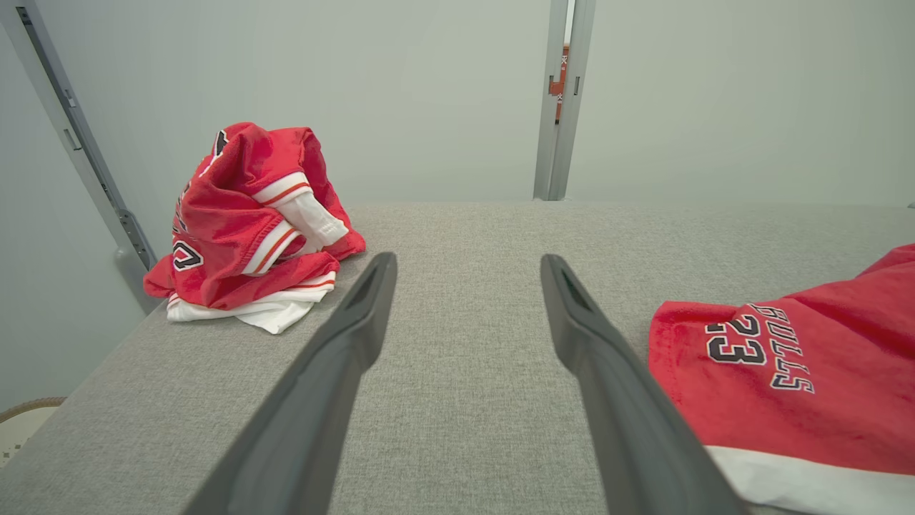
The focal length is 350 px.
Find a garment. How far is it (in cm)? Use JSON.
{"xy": [265, 237], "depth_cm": 26.9}
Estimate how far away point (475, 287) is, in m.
0.312
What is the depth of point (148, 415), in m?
0.219
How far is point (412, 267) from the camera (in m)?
0.343
